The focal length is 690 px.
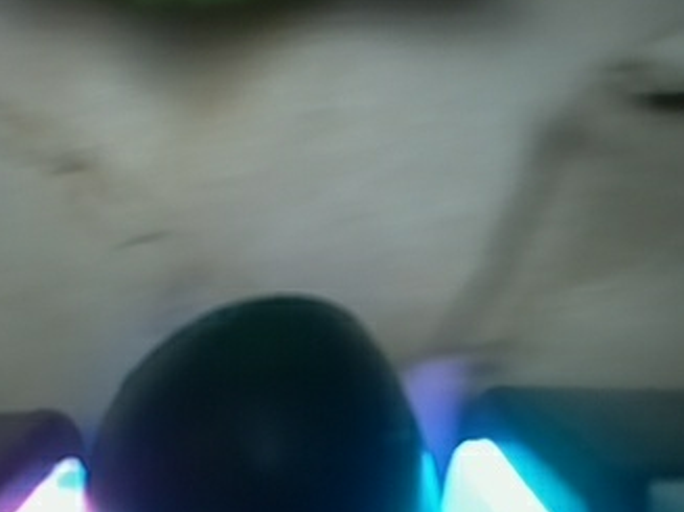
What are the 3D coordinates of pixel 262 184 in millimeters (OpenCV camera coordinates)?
(-8, -7, 70)

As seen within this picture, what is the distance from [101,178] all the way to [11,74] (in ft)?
0.049

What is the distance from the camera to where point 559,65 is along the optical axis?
0.070 m

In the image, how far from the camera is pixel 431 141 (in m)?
0.070

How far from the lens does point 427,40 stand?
6.9 cm

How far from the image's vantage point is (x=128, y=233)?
0.069 m

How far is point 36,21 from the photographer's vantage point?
0.068 metres

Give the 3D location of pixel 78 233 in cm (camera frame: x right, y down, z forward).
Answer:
(-2.7, -0.2, 6.8)

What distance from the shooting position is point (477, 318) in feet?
0.226

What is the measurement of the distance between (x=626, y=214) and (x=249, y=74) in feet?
0.126

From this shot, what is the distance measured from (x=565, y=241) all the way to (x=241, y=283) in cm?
3.1

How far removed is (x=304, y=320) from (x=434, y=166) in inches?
0.79

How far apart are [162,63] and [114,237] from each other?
19 mm

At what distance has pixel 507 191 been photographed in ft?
0.226

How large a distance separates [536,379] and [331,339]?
0.79 inches

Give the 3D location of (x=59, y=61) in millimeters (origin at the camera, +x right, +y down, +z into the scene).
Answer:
(-29, -20, 68)

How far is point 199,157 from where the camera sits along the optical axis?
0.069m

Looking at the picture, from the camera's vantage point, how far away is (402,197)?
7.0 centimetres
